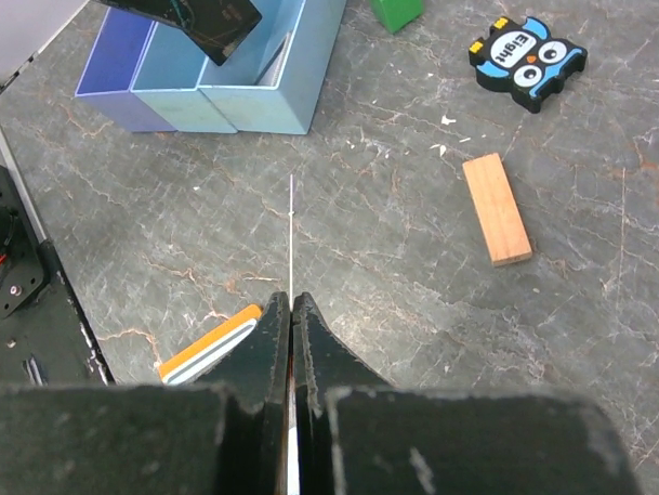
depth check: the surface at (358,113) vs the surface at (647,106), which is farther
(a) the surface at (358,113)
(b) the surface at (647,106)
(a) the surface at (358,113)
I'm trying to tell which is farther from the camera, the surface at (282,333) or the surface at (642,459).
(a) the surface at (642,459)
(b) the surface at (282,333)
(a) the surface at (642,459)
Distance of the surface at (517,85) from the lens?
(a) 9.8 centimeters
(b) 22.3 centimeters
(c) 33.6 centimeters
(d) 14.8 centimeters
(c) 33.6 centimeters
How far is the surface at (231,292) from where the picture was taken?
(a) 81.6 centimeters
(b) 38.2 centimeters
(b) 38.2 centimeters
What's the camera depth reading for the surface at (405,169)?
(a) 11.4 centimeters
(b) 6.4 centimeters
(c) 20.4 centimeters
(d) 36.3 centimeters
(d) 36.3 centimeters
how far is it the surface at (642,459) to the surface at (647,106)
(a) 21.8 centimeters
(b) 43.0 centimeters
(a) 21.8 centimeters
